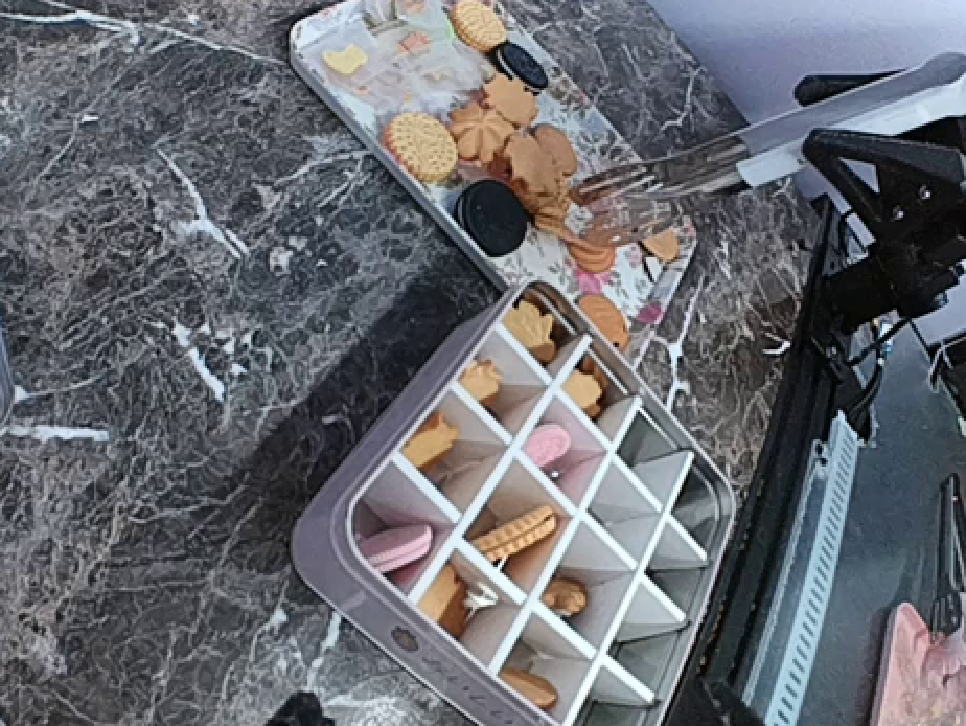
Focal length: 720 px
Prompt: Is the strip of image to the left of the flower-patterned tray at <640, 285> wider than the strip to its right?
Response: yes

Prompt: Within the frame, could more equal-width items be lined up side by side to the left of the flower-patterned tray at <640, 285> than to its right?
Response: yes

